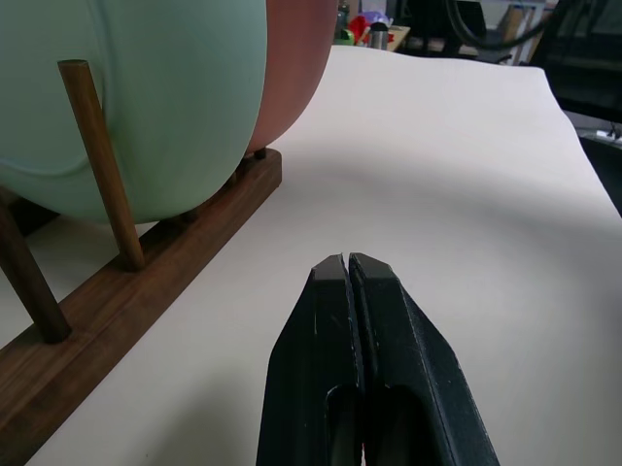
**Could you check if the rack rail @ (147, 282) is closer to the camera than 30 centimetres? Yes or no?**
Yes

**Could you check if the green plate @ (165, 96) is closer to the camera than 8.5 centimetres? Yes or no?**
No

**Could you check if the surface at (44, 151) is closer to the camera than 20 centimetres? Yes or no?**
Yes

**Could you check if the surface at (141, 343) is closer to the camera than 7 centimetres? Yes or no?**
No

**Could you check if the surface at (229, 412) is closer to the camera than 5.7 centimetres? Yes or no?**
No

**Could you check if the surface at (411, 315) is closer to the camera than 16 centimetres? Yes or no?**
Yes

